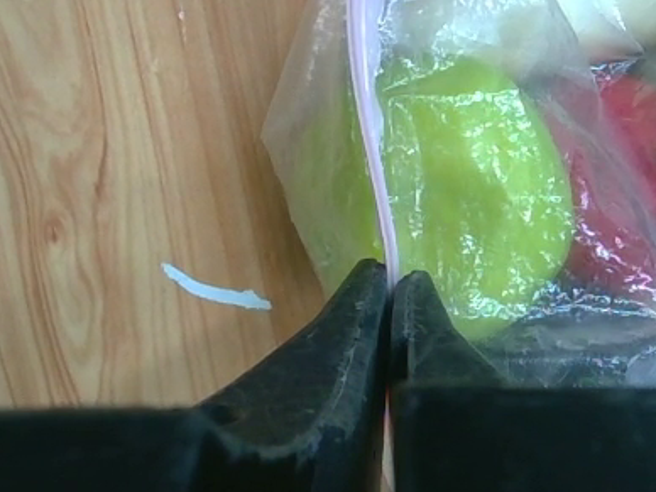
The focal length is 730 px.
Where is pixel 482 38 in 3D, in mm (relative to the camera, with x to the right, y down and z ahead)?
(35, -48, 160)

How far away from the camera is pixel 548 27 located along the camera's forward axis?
0.168 meters

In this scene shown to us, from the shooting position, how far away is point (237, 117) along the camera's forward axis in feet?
0.661

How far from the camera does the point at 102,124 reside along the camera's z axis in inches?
7.08

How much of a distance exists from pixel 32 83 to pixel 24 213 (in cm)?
2.9

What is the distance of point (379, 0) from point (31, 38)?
8.1 cm

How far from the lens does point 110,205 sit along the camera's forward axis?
18.2 centimetres

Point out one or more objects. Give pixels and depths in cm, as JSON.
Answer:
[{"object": "zip strip", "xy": [366, 43], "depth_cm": 13.8}, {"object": "pear", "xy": [475, 190], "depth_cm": 15.4}, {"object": "apple", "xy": [628, 180], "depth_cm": 18.1}]

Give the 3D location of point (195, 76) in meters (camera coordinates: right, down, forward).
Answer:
(-0.034, -0.045, 0.194)

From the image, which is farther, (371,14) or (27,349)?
(27,349)

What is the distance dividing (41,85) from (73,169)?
2.0cm

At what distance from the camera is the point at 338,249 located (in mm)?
164

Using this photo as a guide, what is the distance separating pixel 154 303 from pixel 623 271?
116 millimetres

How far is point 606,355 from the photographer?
16.7 cm

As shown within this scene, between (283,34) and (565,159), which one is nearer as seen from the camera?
(565,159)

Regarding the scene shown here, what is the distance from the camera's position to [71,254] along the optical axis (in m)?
0.177

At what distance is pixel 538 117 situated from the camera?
0.162 meters
